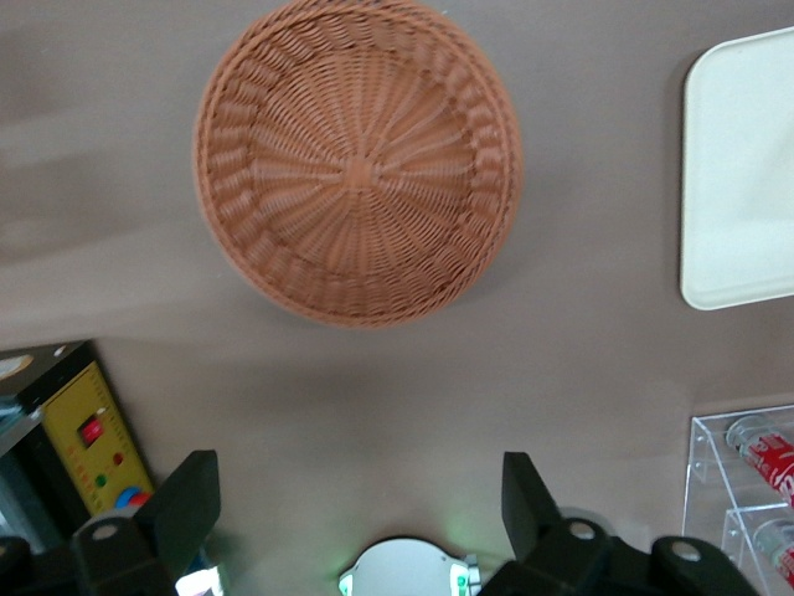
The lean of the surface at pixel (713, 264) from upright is 89 deg.
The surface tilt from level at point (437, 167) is 2 deg.
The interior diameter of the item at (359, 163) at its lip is 10.8 inches.
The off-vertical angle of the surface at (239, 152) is 36 deg.
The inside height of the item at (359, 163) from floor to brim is 1.9 inches.
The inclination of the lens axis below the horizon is 68 deg.
